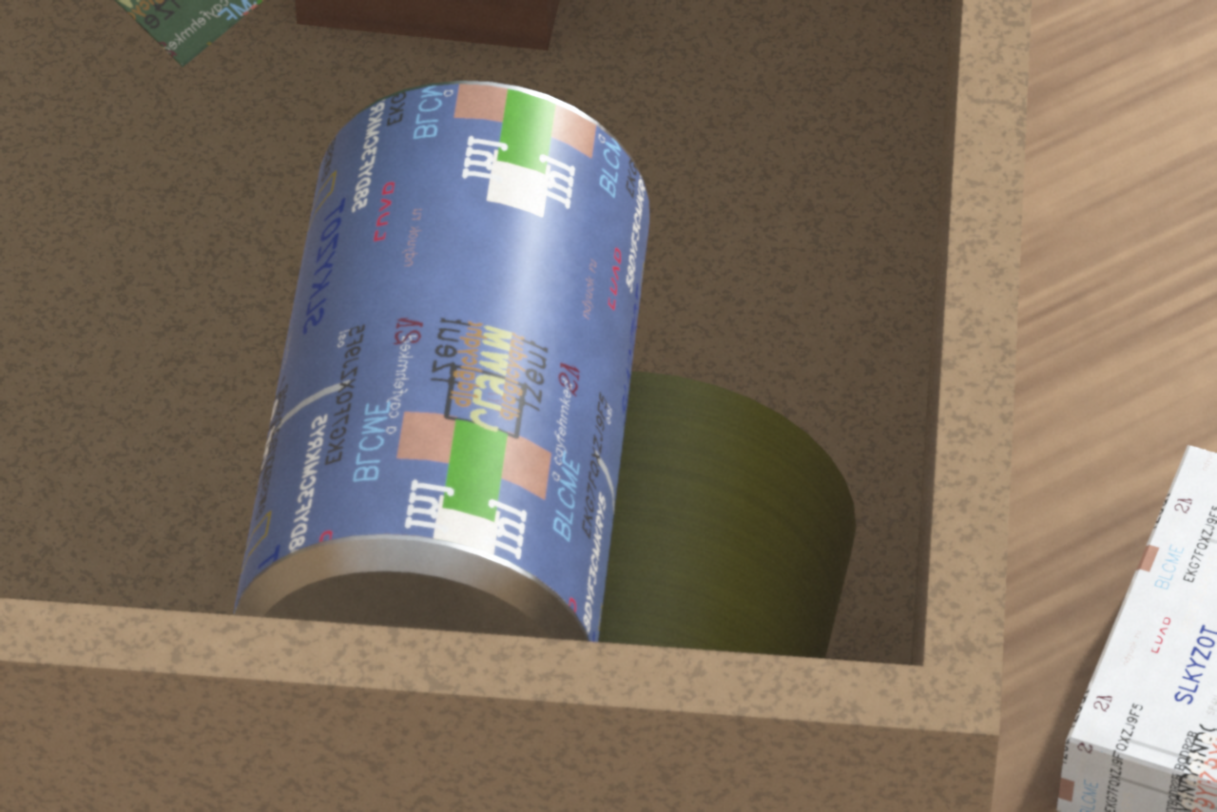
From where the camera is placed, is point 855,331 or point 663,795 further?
point 855,331

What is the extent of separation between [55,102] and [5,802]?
323mm

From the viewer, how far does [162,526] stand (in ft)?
3.069

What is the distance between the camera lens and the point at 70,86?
3.364 feet

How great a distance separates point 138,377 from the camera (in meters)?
0.964

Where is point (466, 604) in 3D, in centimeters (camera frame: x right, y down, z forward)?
(-2.5, 3.5, 74.9)

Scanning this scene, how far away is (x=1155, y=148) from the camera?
1.015 meters

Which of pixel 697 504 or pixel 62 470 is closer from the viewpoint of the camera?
pixel 697 504

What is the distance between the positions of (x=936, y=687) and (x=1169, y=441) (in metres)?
0.270

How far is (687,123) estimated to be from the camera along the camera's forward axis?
101.6 cm

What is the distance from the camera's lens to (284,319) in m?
0.975

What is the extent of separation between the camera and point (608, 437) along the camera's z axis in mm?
787

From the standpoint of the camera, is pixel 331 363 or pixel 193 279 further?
pixel 193 279

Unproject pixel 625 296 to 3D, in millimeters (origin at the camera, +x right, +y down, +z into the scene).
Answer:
(3, -21, 810)

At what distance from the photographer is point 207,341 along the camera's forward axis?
97.1 centimetres

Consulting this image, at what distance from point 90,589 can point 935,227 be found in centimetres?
21.8

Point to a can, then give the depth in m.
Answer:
[454, 372], 0.769 m

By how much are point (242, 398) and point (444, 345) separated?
0.639 feet
